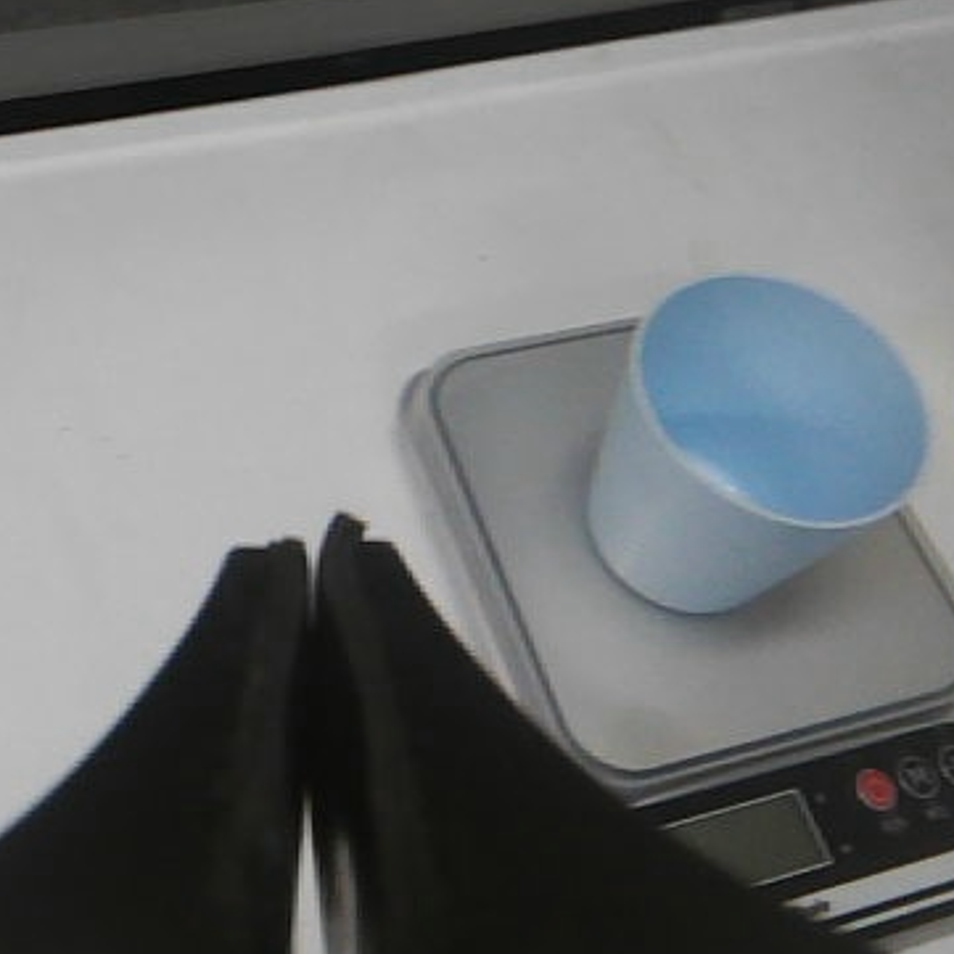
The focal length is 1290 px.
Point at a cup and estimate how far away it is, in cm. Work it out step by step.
Position in the image: (767, 434)
Endpoints: (589, 524), (884, 338)
Span in pixels = sqrt((884 - 589)^2 + (524 - 338)^2) = 349 px
Actual span: about 9.6 cm
Distance from the camera = focal length * actual span / span in pixels = 1290 * 9.6 / 349 = 35.5 cm
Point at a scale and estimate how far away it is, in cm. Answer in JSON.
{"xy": [815, 733], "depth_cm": 36.7}
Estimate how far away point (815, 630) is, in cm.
38.4
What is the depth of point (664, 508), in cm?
33.5
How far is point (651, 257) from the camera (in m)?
0.51
